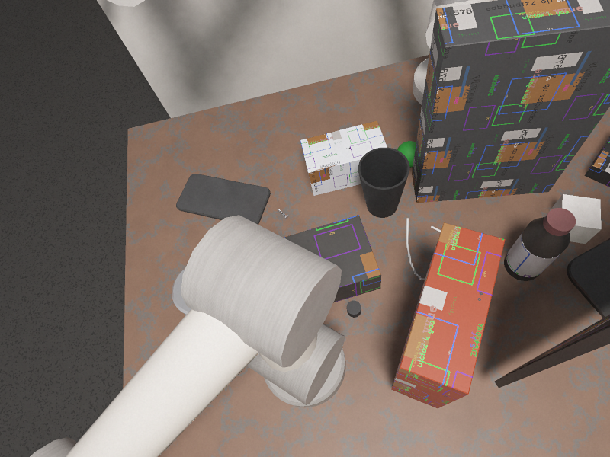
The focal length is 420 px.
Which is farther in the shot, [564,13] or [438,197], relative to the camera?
[438,197]

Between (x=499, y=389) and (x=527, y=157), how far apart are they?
307mm

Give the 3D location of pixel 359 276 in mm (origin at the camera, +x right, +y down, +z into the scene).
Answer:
(74, 64, 570)

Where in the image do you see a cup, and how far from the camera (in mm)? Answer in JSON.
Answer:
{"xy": [383, 174], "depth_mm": 651}

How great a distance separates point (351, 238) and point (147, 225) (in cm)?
36.3

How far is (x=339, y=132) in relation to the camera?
667 mm

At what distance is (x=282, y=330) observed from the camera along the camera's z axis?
27.7 centimetres

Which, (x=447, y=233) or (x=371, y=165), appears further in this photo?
(x=371, y=165)

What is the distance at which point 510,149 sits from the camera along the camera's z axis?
0.550 m

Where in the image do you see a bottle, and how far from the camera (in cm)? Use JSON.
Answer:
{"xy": [540, 244], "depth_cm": 50.6}

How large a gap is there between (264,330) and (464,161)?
41.1cm

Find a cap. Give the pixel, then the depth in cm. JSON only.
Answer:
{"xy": [354, 308], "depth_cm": 59.3}

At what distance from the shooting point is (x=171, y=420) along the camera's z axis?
1.114 feet

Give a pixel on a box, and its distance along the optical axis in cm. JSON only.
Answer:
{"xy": [509, 96], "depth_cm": 46.4}

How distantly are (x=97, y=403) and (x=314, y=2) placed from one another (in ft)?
4.638

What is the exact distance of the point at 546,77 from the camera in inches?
17.32

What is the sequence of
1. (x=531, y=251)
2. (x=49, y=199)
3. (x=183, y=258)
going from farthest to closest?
(x=49, y=199) > (x=183, y=258) > (x=531, y=251)

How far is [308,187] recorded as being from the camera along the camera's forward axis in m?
0.714

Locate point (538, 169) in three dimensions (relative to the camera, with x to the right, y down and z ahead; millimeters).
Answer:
(329, -83, 592)

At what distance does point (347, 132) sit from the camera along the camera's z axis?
0.665 metres

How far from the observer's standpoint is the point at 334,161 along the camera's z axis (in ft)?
2.112
